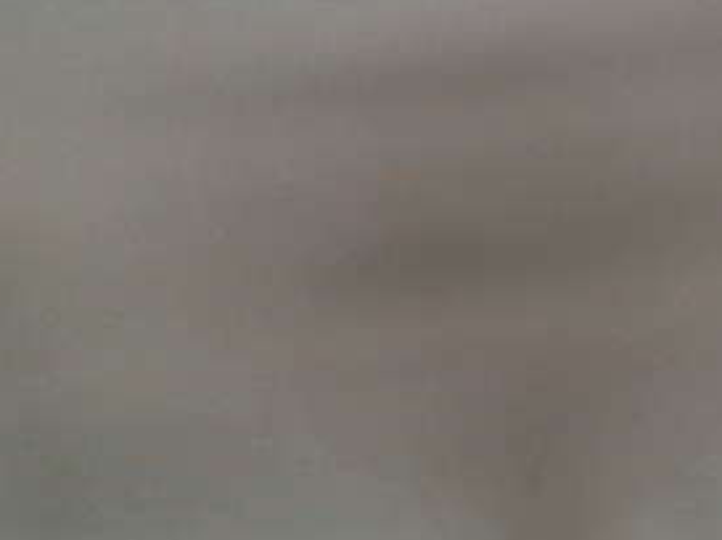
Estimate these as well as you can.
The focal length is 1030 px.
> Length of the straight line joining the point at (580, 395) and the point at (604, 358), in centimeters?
3.0 centimeters
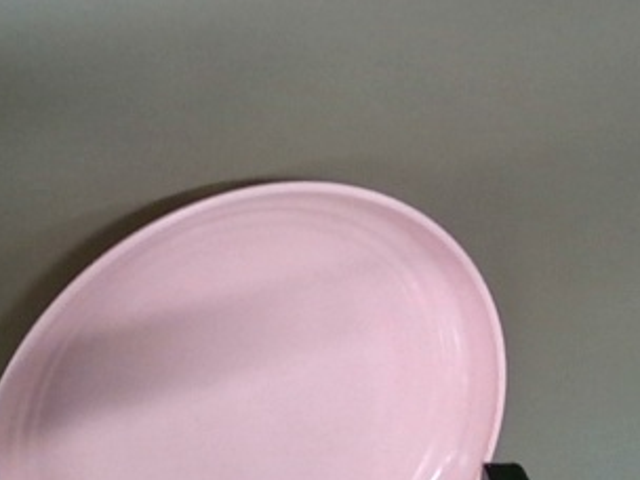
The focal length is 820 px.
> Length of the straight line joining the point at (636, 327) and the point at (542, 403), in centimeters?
6.1 centimeters
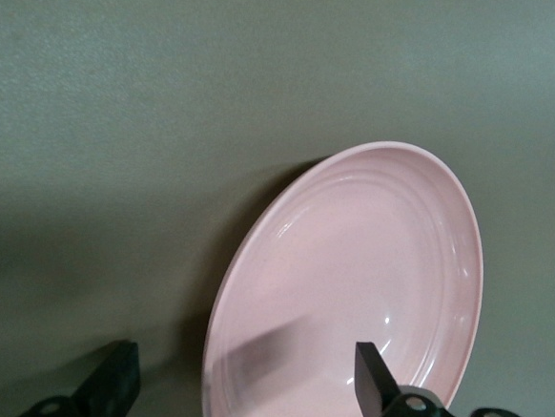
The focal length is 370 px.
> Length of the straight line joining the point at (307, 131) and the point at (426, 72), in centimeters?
10.5 centimeters
